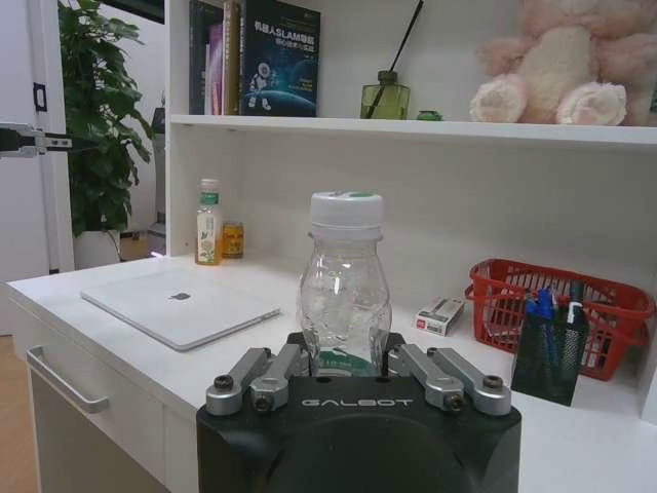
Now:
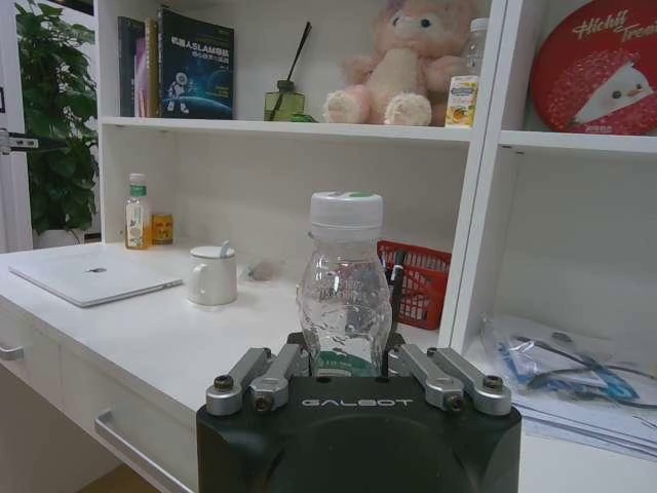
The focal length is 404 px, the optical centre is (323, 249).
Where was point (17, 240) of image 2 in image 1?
[58, 247]
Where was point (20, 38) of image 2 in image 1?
[59, 34]
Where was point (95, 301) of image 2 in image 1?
[195, 342]
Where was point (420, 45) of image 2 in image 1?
[598, 22]
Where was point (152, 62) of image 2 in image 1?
[232, 51]
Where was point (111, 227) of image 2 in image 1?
[177, 238]
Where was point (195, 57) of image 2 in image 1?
[279, 45]
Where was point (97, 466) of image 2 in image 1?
out of view
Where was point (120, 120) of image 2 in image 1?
[189, 118]
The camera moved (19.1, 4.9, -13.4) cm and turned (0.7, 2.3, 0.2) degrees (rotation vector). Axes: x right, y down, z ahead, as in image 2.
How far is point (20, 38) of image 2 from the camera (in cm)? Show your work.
Match in image 1: (59, 34)
Lens distortion: small
Without the rotation = (59, 34) rotated by (-0.7, -2.3, -0.2) degrees = (36, 35)
Shift in x = 36 - 20 = 16 px
Pixels from centre = 36 - 323 = -287 px
Depth = (focal length × move right - pixels from centre × move ahead) / shift = (404 × 19.1 - (-287) × (-13.4)) / 16 = (7716.4 - 3845.8) / 16 = 3870.6 / 16 = 241.9 cm
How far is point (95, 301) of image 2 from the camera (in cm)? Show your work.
Match in image 1: (195, 342)
Lens distortion: small
Without the rotation = (195, 342) rotated by (-0.7, -2.3, -0.2) degrees = (177, 349)
Shift in x = 177 - 95 = 82 px
Pixels from centre = 177 - 323 = -146 px
Depth = (focal length × move right - pixels from centre × move ahead) / shift = (404 × 19.1 - (-146) × (-13.4)) / 82 = (7716.4 - 1956.4) / 82 = 5760 / 82 = 70.2 cm
